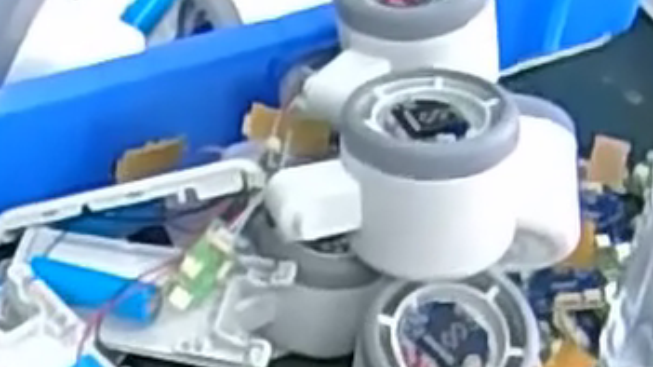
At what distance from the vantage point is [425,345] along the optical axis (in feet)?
1.472

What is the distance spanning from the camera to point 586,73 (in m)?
0.630

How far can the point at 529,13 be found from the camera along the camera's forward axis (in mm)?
583

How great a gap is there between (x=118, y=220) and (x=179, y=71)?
0.195 ft

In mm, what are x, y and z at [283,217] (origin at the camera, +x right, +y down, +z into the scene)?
(-14, 11, 436)

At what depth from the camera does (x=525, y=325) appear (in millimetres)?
447

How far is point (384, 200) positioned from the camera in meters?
0.435

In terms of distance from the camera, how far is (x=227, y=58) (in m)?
0.509

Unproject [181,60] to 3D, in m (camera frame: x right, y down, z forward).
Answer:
(-0.054, -0.046, 0.502)

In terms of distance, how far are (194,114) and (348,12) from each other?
8.1 cm

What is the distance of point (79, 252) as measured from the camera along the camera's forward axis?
492 millimetres

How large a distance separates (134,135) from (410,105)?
12.3 centimetres

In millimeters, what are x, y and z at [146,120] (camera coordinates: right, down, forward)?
(-69, -24, 516)

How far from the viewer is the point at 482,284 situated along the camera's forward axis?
1.505ft

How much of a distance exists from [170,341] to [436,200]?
11.0 centimetres

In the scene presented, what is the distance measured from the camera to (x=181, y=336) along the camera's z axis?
18.48 inches
